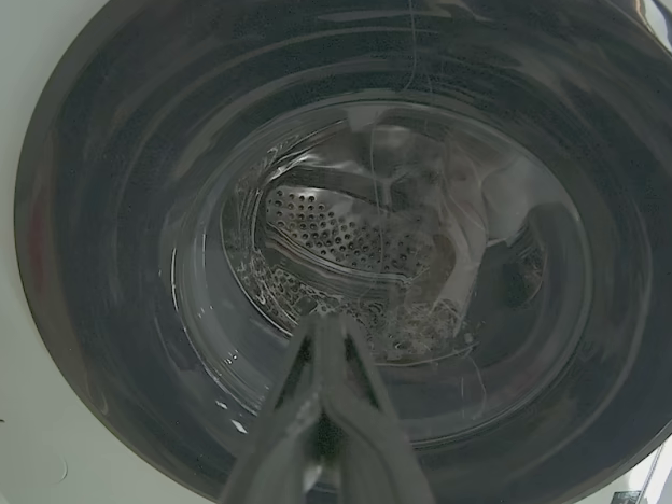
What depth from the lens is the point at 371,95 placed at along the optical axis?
32.1 cm

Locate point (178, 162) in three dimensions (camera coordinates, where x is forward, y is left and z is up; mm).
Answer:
(337, 100, 57)

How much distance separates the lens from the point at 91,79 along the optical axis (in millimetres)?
306

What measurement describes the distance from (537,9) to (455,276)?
197mm

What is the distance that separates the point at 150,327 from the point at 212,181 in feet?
0.414

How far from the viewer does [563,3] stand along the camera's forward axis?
279 millimetres

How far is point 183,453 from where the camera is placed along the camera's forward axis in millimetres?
435

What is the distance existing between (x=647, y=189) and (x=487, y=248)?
0.361 feet

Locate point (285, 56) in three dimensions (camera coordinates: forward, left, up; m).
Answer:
(0.301, 0.028, 0.108)

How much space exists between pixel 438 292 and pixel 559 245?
104 mm

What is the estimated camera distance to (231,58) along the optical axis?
0.982 feet

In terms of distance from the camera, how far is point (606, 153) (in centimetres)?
30.8

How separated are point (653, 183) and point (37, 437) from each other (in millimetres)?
571

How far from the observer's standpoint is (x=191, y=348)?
0.416 m

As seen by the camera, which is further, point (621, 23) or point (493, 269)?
point (493, 269)

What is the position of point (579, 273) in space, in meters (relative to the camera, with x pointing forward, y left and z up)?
(0.357, -0.166, -0.015)

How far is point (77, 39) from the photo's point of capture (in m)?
0.315

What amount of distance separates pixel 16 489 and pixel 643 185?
67.2 centimetres

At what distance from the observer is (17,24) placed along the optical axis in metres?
0.319

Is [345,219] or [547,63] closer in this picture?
[547,63]
